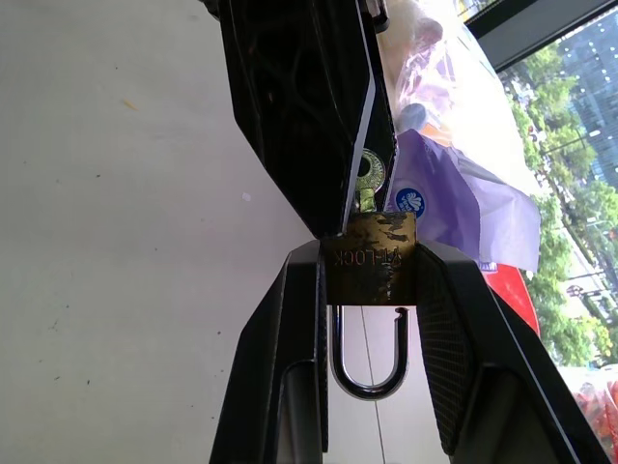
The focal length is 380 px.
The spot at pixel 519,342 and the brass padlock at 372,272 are 3.9 centimetres apart.
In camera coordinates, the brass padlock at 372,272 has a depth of 9.5 centimetres.
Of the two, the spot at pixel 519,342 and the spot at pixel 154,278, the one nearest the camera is the spot at pixel 519,342.
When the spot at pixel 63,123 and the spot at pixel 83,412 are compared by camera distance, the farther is the spot at pixel 63,123.
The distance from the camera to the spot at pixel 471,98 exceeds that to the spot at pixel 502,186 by 12.8 centimetres.
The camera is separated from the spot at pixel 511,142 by 38.1 centimetres.
